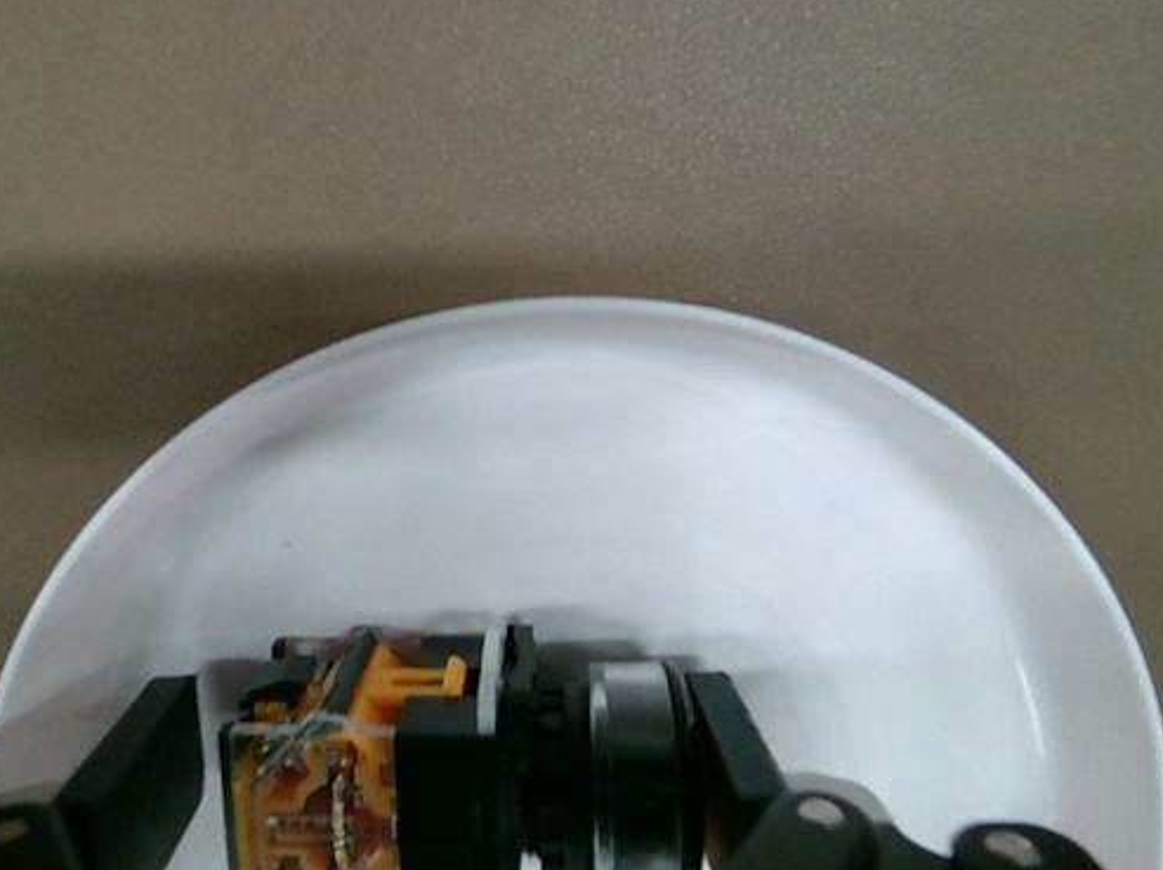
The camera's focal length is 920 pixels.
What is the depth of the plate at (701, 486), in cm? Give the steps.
True size ≈ 15.5 cm
Opposite edges: (89, 527), (1131, 634)
Apparent size = √((1131 - 89)² + (634 - 527)²) = 1047 px
Depth = focal length · true size / apparent size = 920 · 15.5 / 1047 = 13.6 cm
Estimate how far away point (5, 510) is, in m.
0.150
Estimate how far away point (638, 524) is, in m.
0.147
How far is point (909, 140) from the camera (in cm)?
14.2
